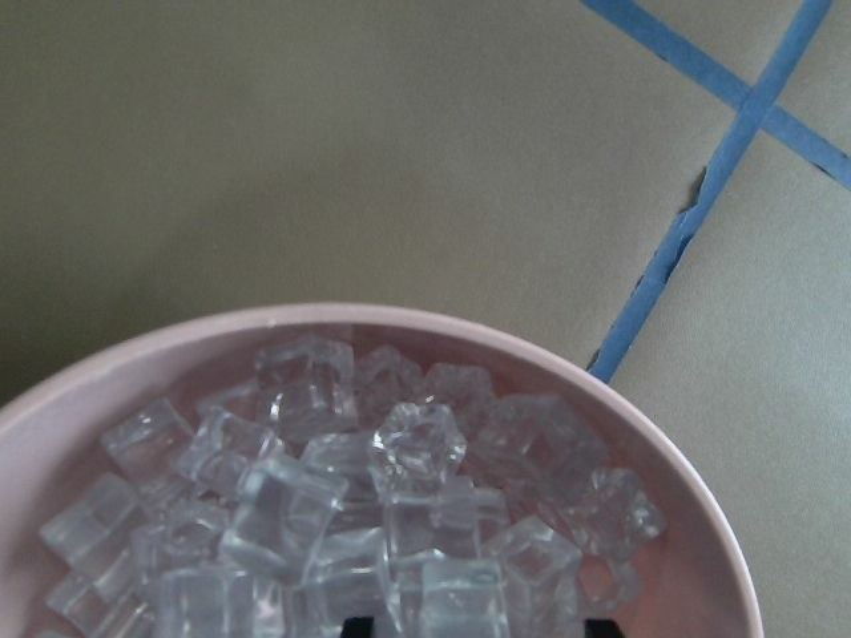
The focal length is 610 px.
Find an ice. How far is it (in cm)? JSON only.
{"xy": [418, 448], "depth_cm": 16.1}
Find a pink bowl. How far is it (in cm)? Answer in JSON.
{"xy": [698, 594], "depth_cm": 15.4}
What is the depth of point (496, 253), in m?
0.222
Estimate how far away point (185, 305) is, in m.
0.210
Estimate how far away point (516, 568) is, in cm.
16.5
